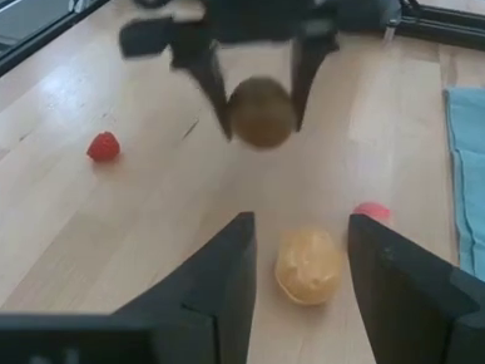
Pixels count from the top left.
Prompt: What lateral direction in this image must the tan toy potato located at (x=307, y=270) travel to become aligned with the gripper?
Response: Left.

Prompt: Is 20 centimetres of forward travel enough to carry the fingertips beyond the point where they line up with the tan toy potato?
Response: Yes.

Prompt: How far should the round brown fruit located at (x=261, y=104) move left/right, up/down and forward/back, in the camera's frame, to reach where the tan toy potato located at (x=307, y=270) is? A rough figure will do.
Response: Right: 3 centimetres, down: 11 centimetres, back: 5 centimetres.

